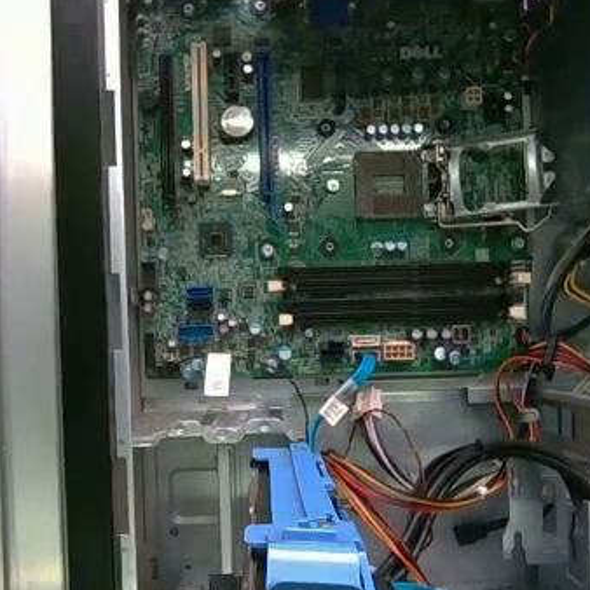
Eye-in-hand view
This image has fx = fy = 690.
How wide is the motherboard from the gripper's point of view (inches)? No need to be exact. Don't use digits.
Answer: ten inches
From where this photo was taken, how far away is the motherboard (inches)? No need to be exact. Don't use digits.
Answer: seventeen inches
